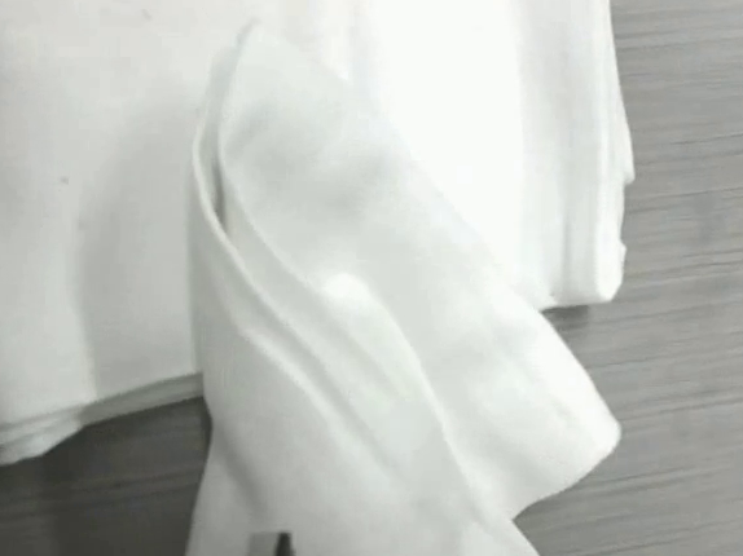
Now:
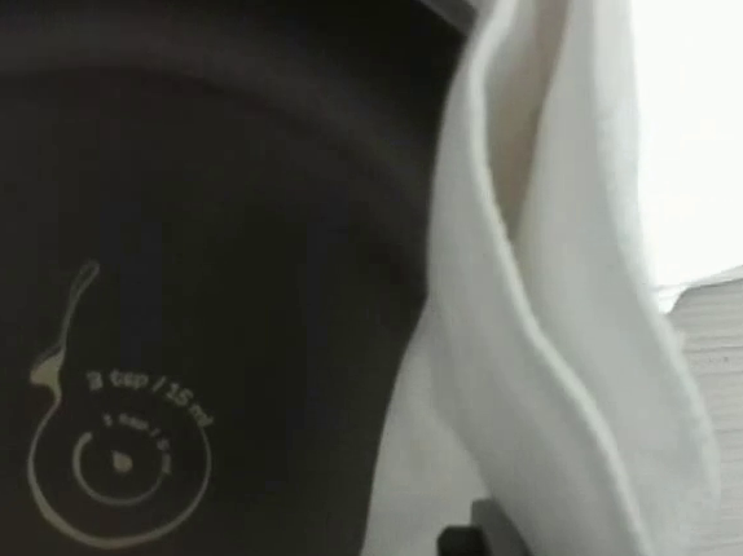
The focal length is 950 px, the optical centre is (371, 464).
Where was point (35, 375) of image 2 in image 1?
out of view
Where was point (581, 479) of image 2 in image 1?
moved
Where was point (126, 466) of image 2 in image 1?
out of view
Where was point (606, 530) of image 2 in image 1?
moved
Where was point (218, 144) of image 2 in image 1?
out of view
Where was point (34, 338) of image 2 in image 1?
out of view
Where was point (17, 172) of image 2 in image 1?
out of view
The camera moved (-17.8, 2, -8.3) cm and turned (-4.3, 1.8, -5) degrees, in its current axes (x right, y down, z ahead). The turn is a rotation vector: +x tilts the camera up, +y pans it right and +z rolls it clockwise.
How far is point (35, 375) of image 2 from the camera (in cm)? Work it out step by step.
In image 1: out of view, so can't triangulate
Depth ≈ 29.5 cm
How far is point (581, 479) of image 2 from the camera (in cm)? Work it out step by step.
In image 1: it moved, so can't triangulate
Depth ≈ 13.0 cm
